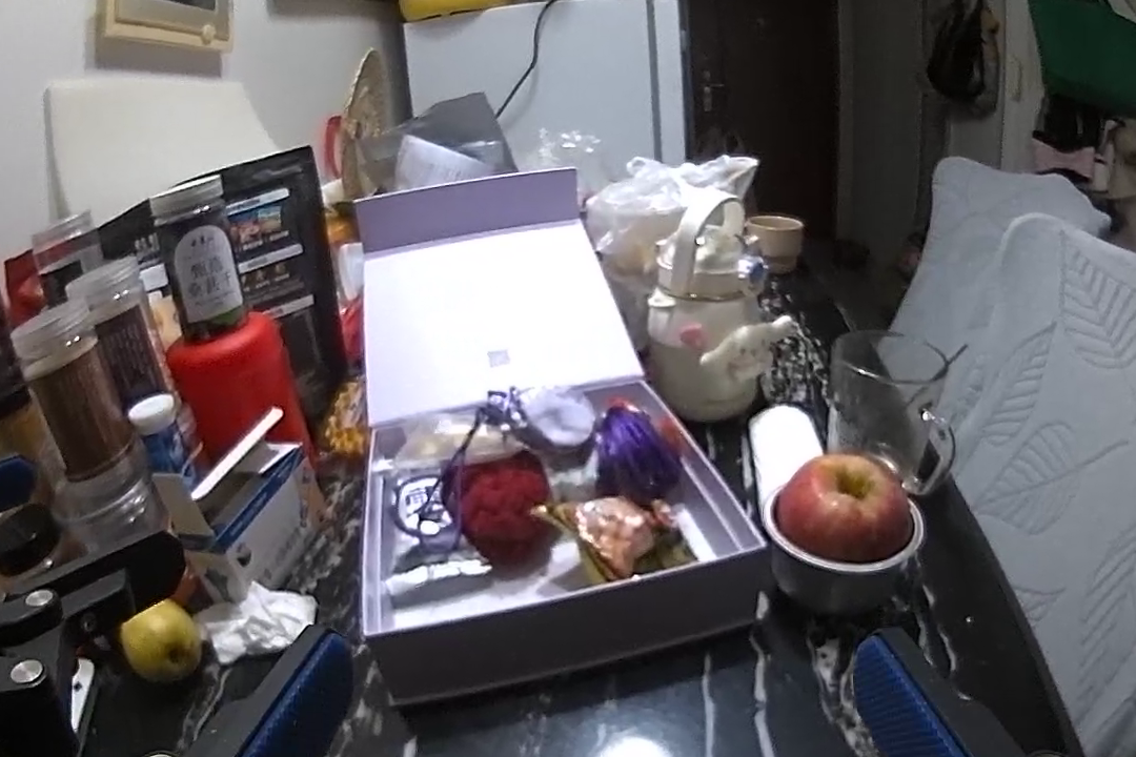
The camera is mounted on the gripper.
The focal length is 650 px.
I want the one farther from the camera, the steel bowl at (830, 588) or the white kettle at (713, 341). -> white kettle
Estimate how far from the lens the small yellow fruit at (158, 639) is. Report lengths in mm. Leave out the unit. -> 314
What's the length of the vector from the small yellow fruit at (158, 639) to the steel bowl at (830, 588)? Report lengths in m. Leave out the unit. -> 0.401
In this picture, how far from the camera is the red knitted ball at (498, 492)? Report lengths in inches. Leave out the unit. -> 16.1
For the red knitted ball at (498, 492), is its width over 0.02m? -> yep
